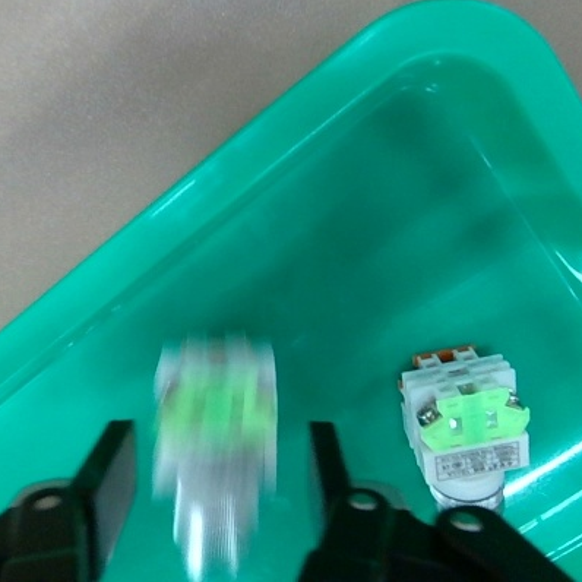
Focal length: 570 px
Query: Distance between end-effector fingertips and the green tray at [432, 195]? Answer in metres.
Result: 0.104 m
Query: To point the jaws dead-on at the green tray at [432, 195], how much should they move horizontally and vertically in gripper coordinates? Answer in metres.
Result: right by 0.068 m; up by 0.074 m
